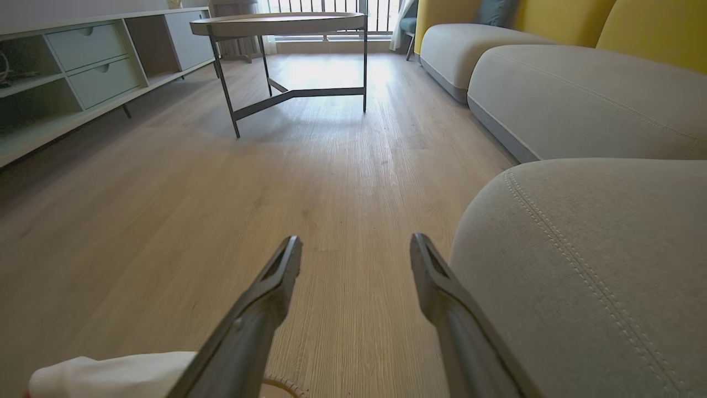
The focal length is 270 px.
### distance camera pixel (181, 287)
0.617 m

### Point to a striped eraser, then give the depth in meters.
no striped eraser visible

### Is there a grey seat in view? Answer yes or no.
yes

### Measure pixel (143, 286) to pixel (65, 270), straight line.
0.257 m

